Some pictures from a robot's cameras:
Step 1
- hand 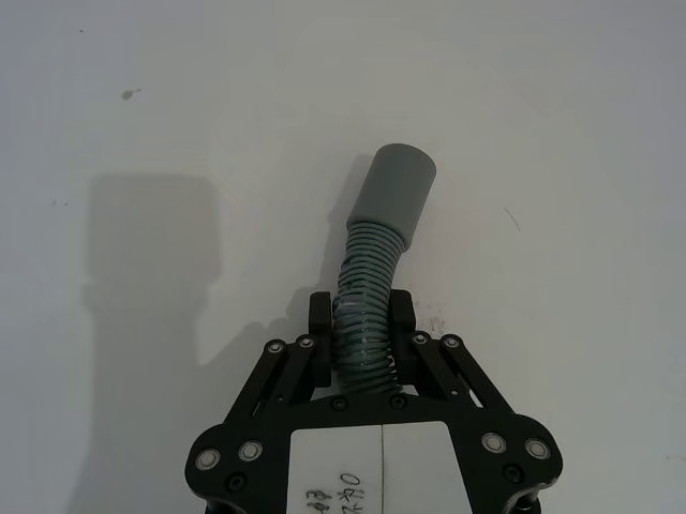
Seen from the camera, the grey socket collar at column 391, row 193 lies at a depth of 168 mm.
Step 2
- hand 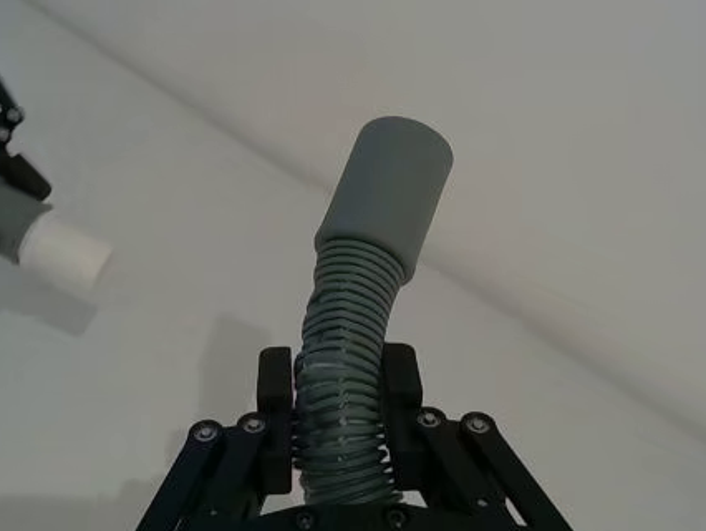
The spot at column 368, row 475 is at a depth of 148 mm.
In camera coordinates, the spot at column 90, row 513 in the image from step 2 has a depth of 233 mm.
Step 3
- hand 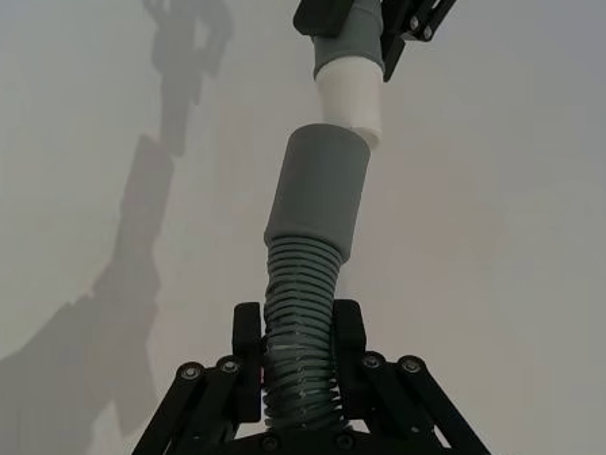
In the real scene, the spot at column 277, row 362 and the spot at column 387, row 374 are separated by 31 mm, point to point.
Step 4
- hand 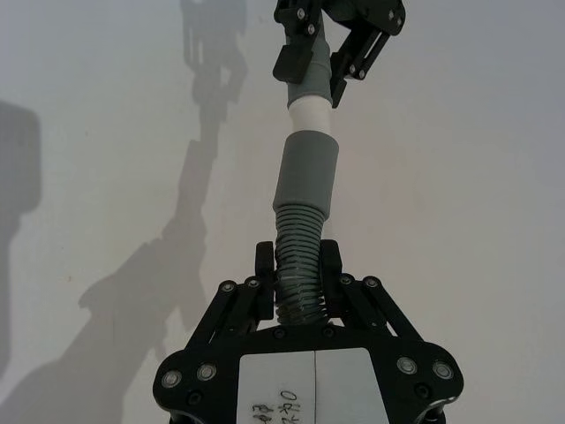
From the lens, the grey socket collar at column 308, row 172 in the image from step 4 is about 167 mm away.
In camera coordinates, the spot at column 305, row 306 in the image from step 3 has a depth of 156 mm.
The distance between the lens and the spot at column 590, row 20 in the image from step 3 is 430 mm.
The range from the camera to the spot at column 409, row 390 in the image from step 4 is 101 mm.
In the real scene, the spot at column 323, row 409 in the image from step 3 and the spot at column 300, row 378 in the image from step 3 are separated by 11 mm, point to point.
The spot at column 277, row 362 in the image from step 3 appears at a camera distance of 152 mm.
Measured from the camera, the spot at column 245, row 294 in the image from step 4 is 148 mm away.
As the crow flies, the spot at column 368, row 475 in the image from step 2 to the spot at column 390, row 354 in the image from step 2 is 30 mm.
